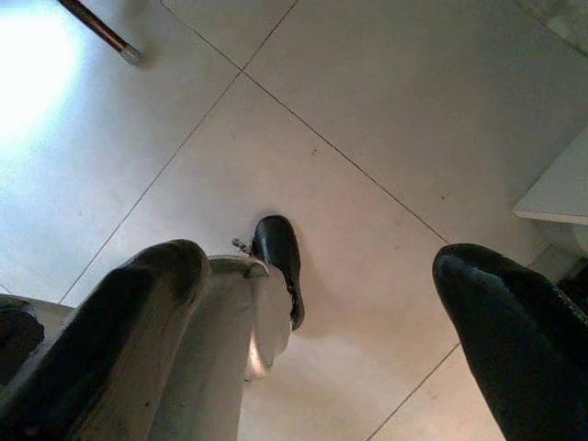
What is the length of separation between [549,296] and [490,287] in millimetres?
11

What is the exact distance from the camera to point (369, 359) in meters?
0.65

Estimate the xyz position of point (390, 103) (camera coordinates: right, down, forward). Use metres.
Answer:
(0.162, -0.188, 0.615)

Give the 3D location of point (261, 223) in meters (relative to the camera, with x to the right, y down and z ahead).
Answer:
(-0.053, 0.011, 0.622)

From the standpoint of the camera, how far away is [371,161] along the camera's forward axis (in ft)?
2.04

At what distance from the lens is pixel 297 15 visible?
1.994 feet

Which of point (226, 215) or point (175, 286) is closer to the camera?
point (175, 286)

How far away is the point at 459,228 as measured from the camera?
0.64 m

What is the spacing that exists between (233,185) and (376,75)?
298mm

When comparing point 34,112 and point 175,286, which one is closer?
point 175,286

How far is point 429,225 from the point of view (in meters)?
0.63

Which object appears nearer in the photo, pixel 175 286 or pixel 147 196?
pixel 175 286

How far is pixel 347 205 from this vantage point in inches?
24.76

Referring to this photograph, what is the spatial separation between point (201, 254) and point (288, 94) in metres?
0.56

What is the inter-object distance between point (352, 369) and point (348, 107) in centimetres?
44.9

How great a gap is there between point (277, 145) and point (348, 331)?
0.34m

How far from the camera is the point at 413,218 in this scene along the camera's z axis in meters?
0.63

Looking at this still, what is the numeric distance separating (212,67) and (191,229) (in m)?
0.28

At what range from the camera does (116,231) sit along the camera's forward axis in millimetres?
659

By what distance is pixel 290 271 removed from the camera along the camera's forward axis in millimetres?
595

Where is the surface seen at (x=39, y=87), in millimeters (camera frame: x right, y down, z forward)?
(-438, -223, 642)
